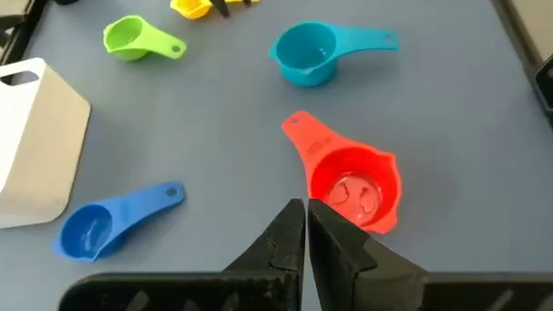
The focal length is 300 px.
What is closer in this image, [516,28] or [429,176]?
[429,176]

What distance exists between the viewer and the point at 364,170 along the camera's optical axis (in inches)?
10.78

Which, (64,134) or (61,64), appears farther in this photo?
(61,64)

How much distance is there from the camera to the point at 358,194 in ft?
0.906

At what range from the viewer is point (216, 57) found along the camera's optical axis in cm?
40.8

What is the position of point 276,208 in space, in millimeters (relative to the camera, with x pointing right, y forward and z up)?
(0, 296, -53)

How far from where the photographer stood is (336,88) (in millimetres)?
341

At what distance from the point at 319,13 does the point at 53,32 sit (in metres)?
0.487

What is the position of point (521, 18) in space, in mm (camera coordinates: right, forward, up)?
(274, 327, 153)

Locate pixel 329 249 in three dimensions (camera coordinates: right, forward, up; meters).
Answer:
(0.013, 0.074, -0.024)

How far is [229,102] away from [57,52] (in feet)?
1.200

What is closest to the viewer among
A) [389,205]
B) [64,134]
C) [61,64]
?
[389,205]

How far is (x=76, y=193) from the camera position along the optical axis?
14.33 inches

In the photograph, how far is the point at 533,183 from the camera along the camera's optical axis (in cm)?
25.4

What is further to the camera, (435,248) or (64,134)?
(64,134)

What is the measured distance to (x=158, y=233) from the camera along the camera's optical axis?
1.027 ft

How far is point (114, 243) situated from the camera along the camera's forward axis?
0.306 meters

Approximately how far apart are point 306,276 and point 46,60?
21.90 inches

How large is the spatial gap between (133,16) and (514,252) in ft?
1.788

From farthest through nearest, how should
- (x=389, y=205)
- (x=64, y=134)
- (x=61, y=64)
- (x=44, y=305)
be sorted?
1. (x=61, y=64)
2. (x=64, y=134)
3. (x=44, y=305)
4. (x=389, y=205)

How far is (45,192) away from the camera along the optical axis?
0.335m

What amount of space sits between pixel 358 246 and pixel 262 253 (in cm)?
2.2

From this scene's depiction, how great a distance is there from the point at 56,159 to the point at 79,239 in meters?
0.107
